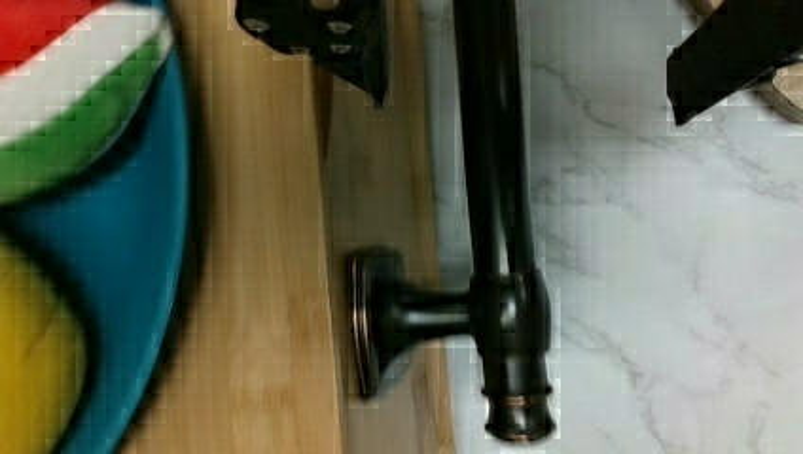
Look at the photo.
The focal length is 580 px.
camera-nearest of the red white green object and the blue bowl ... red white green object
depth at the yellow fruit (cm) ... 15.9
